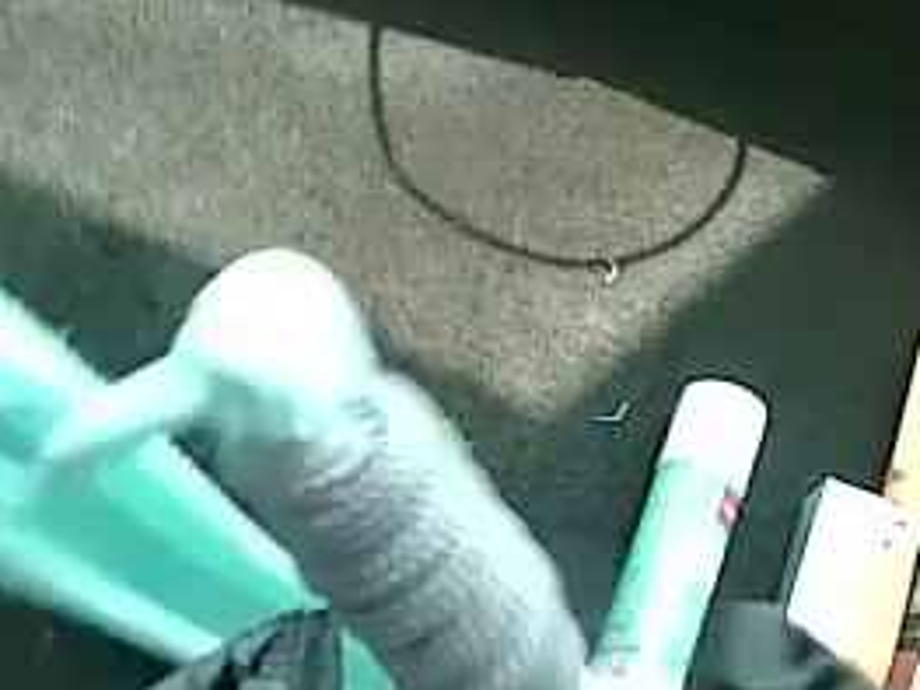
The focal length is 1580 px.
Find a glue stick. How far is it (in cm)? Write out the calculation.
Location: (673, 527)
Edges: (630, 546), (717, 573)
Size in the image = √((717 − 630)² + (573 − 546)²) = 91 px
True size ≈ 2.0 cm
Distance = focal length × true size ÷ size in the image = 1580 × 2.0 ÷ 91 = 34.7 cm
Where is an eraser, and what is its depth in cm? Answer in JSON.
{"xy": [841, 579], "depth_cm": 36.1}
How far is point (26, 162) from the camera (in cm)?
40.4
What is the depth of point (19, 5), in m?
0.426
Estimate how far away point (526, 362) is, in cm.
39.0
